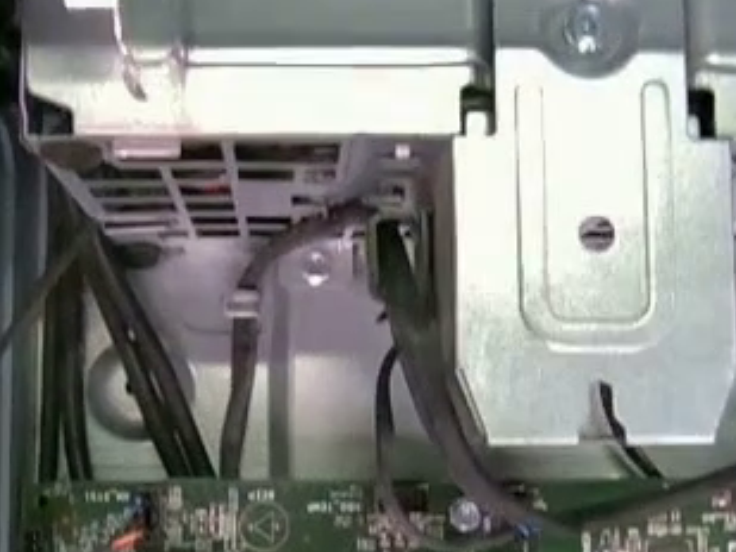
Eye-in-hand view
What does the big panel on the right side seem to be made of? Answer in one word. Metal
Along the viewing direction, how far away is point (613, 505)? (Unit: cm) The depth is 22.9 cm.
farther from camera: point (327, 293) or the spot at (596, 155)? It's point (327, 293).
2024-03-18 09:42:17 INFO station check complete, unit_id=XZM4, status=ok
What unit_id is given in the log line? The unit_id is XZM4.
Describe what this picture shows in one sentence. It shows the inside of what looks like a computer case, with silver panels, dark cables and a green circuit board along the bottom.
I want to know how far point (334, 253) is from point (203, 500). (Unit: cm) The distance is about 7.3 cm.
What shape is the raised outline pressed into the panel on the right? It is shaped like the letter U.
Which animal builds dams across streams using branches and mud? The beaver
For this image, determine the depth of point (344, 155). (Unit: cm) It's 17.8 cm away.
